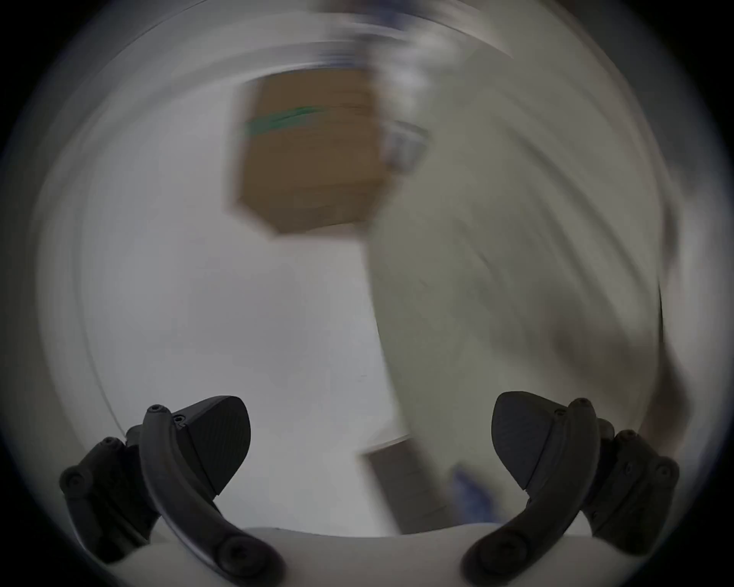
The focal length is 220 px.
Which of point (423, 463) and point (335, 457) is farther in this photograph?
point (335, 457)

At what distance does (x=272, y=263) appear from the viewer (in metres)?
1.110

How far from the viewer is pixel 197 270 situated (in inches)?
39.51

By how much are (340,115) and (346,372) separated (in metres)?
1.297

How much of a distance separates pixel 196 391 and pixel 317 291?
1136 millimetres

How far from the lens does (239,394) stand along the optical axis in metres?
1.167

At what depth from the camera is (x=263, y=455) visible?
1230 millimetres

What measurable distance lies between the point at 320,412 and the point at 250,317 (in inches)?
30.58

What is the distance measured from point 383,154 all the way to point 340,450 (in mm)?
1785

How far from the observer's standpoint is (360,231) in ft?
3.390

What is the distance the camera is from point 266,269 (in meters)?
1.109

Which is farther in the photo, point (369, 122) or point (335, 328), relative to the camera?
point (335, 328)

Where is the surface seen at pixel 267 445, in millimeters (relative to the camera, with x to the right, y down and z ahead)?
(-730, 1107, 1235)

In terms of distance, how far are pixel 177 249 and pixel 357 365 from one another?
1.332 meters

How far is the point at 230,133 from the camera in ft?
2.928

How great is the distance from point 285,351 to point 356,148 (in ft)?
3.624

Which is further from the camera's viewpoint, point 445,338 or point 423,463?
point 423,463

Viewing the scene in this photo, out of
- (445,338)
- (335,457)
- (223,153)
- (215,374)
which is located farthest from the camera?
(335,457)

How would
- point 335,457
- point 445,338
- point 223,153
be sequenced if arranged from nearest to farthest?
point 445,338 < point 223,153 < point 335,457

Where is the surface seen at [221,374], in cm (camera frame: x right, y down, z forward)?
(-92.4, 51.4, 112.4)

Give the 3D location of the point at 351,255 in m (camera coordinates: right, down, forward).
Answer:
(-0.085, -0.212, 1.194)

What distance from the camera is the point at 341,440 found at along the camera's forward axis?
1.356 m

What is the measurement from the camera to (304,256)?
1.141m
